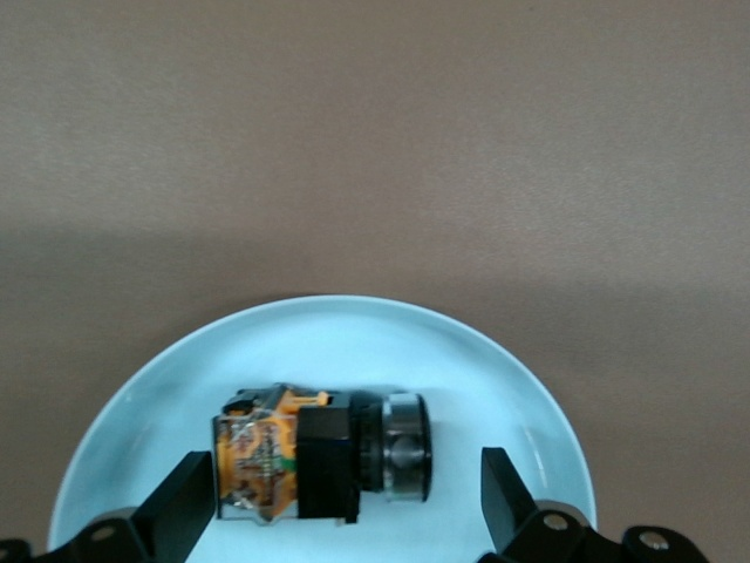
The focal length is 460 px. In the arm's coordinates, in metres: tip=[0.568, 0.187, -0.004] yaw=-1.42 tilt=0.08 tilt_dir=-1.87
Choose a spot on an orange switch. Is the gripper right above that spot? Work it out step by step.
Orange switch: pixel (319, 458)
Where the gripper would land: (350, 458)
Error right in the picture ≈ -0.009 m
Error up in the picture ≈ 0.014 m
Picture right, in the arm's axes = (cos(yaw), sin(yaw)) = (cos(-1.42), sin(-1.42)) = (0.150, -0.989)
Picture up, in the arm's axes = (-sin(yaw), cos(yaw)) = (0.989, 0.150)
Move = error right × picture right + error up × picture up = -0.009 × (0.150, -0.989) + 0.014 × (0.989, 0.150) = (0.012, 0.011) m
Target = tip + move = (0.568, 0.187) + (0.012, 0.011) = (0.580, 0.198) m
Length of the move = √(0.012² + 0.011²) = 0.016 m
Lined up (within 0.02 m)? 0.016 < 0.02, so yes
